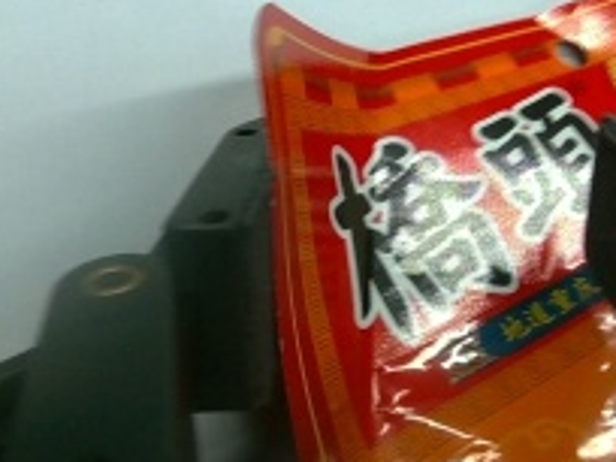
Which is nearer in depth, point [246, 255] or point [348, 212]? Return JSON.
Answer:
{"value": "point [246, 255]"}
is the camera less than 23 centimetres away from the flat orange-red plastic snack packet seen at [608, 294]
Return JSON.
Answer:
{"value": true}
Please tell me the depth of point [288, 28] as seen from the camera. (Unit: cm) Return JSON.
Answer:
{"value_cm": 12.2}
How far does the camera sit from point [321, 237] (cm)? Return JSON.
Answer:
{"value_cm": 9.7}
